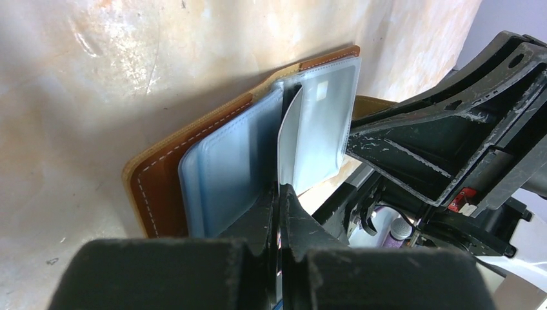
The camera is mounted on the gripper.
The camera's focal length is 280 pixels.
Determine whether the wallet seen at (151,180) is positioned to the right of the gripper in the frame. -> no
